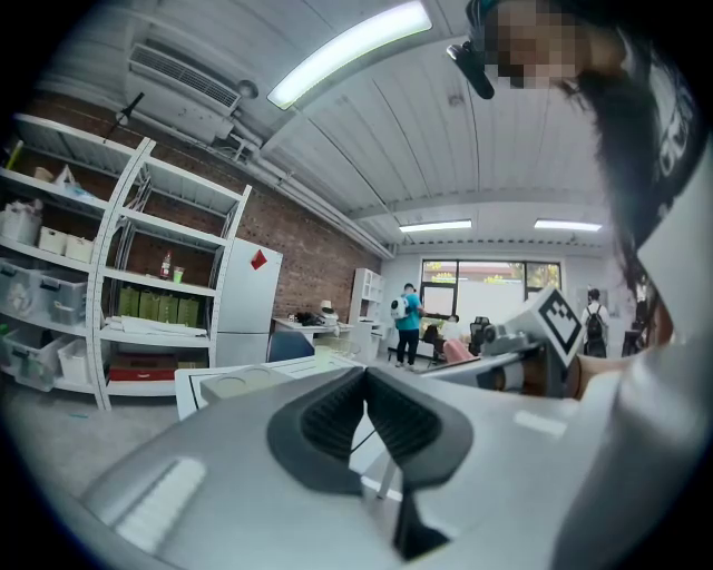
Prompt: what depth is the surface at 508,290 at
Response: Approx. 3.284 meters.

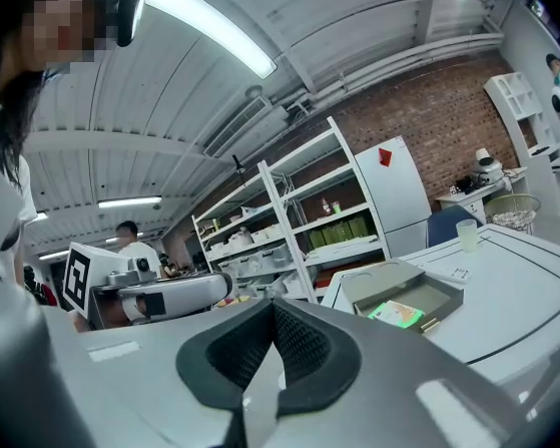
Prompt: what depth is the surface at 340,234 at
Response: Approx. 1.784 meters.

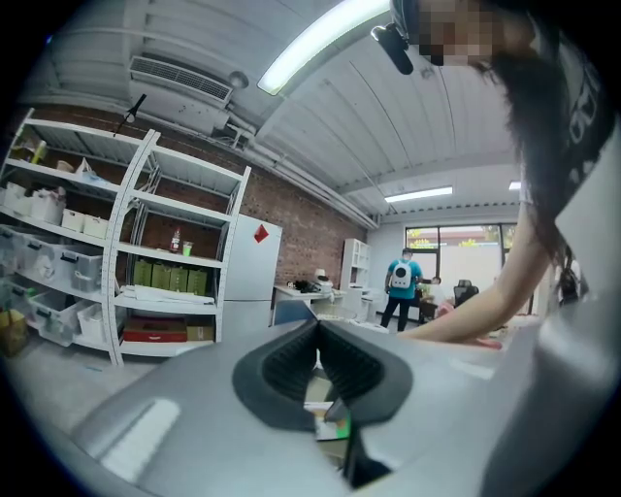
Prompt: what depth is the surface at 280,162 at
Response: Approx. 1.907 meters.

